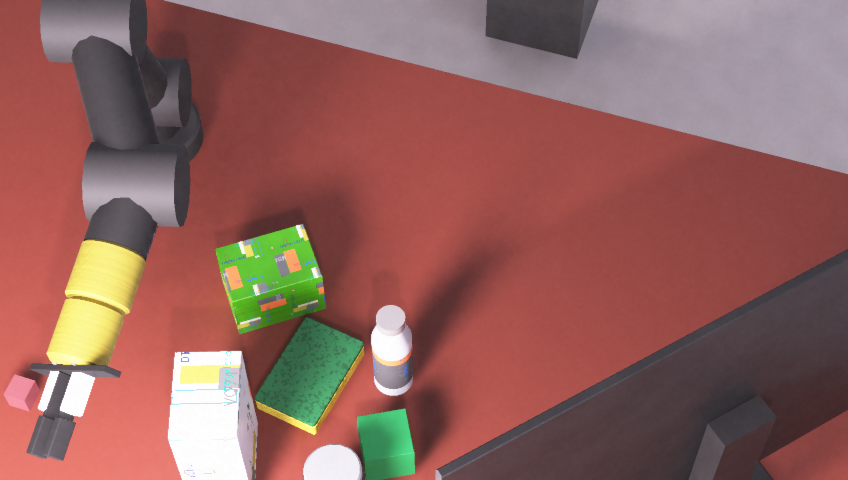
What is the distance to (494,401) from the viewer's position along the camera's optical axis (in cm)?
158.0

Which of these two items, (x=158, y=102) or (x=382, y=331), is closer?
(x=382, y=331)

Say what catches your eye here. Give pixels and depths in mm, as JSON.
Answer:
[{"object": "box", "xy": [271, 278], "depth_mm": 1587}, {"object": "sponge", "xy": [310, 375], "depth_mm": 1572}]

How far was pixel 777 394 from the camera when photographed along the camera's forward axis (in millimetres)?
1301

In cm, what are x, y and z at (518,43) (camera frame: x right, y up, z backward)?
(18.4, 38.2, -283.3)

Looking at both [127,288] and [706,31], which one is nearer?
[127,288]

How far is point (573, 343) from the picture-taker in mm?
1620

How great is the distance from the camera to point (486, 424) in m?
1.565

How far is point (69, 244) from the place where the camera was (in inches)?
66.87

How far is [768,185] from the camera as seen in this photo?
1.738 m

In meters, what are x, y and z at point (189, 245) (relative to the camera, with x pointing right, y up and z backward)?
(-0.273, -0.006, -1.696)

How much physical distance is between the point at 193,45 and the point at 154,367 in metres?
0.469

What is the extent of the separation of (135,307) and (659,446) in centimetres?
67.7

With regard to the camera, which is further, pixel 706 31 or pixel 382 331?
pixel 706 31

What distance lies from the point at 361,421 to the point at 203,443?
0.187 metres

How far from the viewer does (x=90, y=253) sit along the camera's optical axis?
136.4 centimetres

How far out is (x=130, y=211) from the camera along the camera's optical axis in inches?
54.24

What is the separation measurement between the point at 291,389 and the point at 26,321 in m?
0.323
